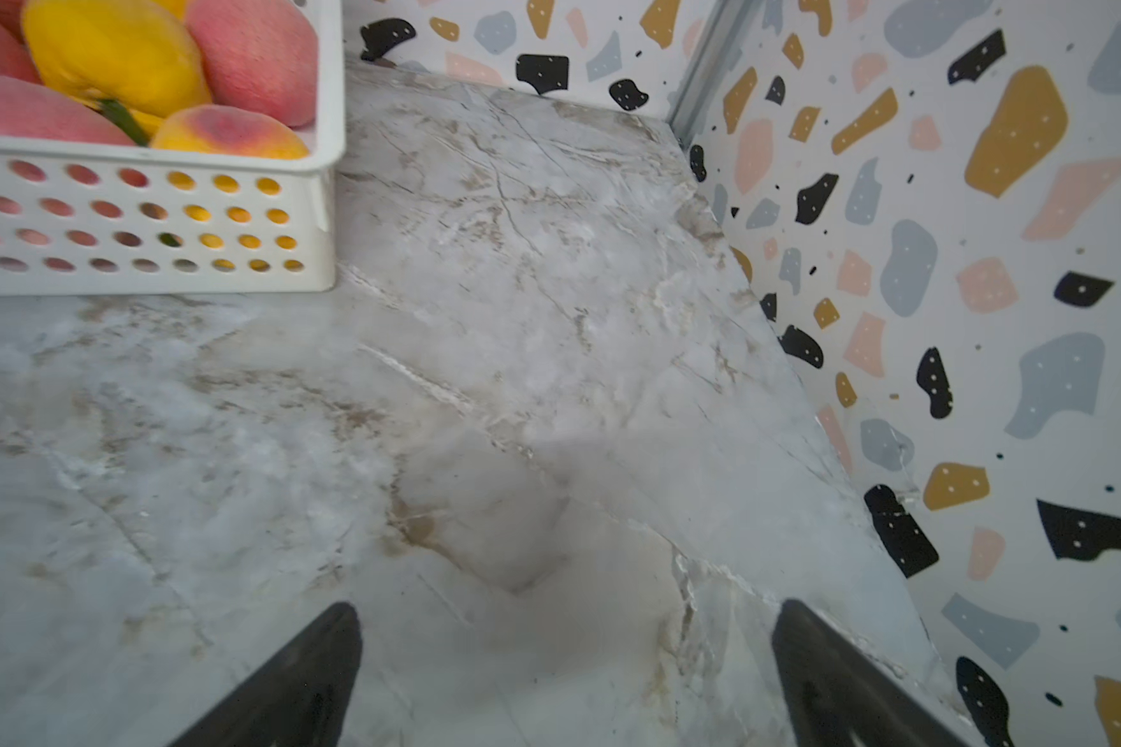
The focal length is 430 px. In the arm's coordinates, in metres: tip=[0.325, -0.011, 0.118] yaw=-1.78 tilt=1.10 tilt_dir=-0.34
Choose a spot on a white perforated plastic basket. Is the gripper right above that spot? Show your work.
White perforated plastic basket: at (86, 218)
Going straight down, the gripper lands at: (506, 664)
Offset right in the image ≈ -0.191 m
Offset up in the image ≈ 0.132 m
Image right, in the arm's axes = (cos(yaw), sin(yaw)) = (cos(-1.78), sin(-1.78)) = (-0.208, -0.978)
Image up, in the arm's axes = (-sin(yaw), cos(yaw)) = (0.978, -0.208)
Move = offset right × image right + offset up × image up = -0.191 × (-0.208, -0.978) + 0.132 × (0.978, -0.208) = (0.169, 0.159) m
Target = tip + move = (0.325, -0.011) + (0.169, 0.159) = (0.494, 0.148) m
Length of the move = √(0.169² + 0.159²) = 0.232 m
Lined up (within 0.02 m)? 0.232 ≥ 0.02, so no
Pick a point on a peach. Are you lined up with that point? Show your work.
Peach: at (209, 129)
Going straight down, the gripper lands at: (506, 664)
Offset right in the image ≈ -0.159 m
Offset up in the image ≈ 0.178 m
Image right, in the arm's axes = (cos(yaw), sin(yaw)) = (cos(-1.78), sin(-1.78)) = (-0.208, -0.978)
Image up, in the arm's axes = (-sin(yaw), cos(yaw)) = (0.978, -0.208)
Move = offset right × image right + offset up × image up = -0.159 × (-0.208, -0.978) + 0.178 × (0.978, -0.208) = (0.207, 0.118) m
Target = tip + move = (0.325, -0.011) + (0.207, 0.118) = (0.532, 0.107) m
Length of the move = √(0.207² + 0.118²) = 0.238 m
Lined up (within 0.02 m)? 0.238 ≥ 0.02, so no
